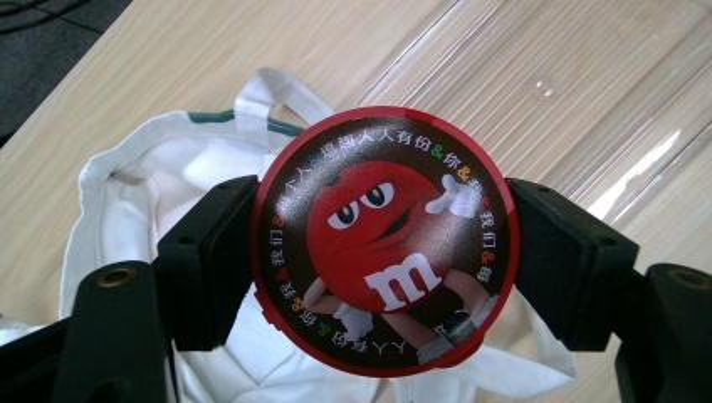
Question: Which is farther from the spot the photo was taken from, the surface at (x=523, y=168) or the surface at (x=449, y=296)?
Answer: surface at (x=523, y=168)

Question: Would you say the surface at (x=487, y=343) sits under 60 centimeters away from the camera?
Answer: yes

Question: Find the real distance, not the image one, between the surface at (x=628, y=244) and the surface at (x=487, y=343). (Unit: centimeters) Leave out the unit.
Answer: 24.1

